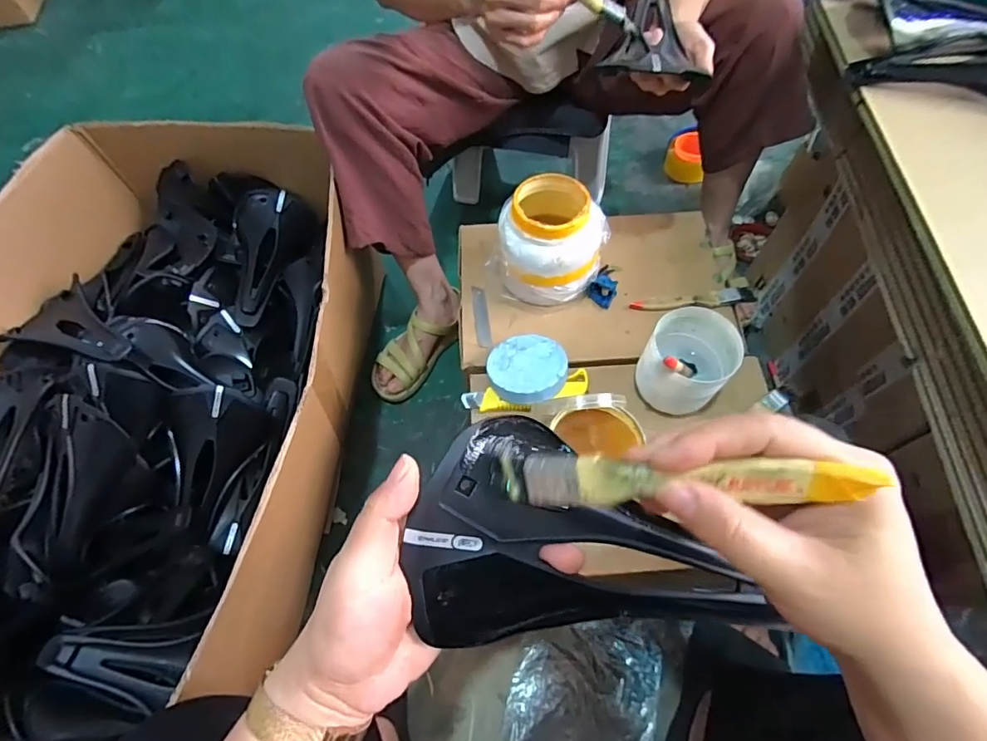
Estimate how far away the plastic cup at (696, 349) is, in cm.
56.7
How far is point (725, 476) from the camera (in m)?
0.212
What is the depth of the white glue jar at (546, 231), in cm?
66.2
